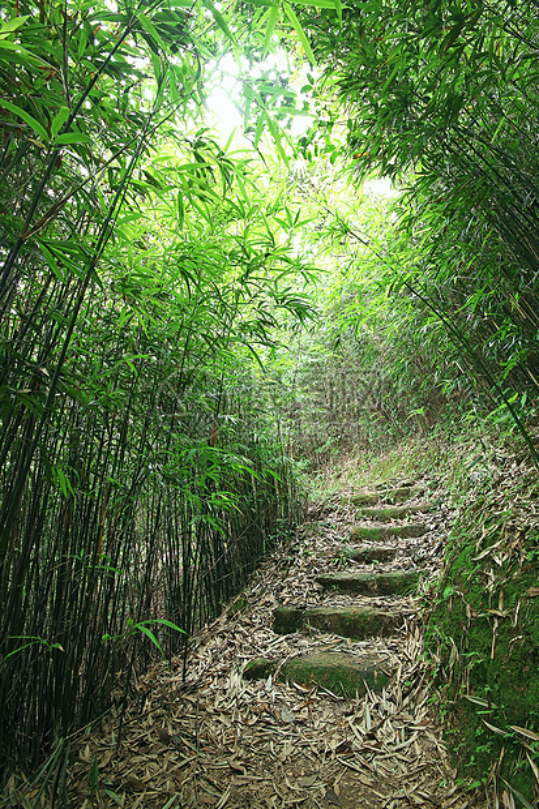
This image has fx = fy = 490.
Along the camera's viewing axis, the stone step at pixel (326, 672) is 244 centimeters out.
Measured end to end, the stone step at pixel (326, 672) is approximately 73 centimeters.
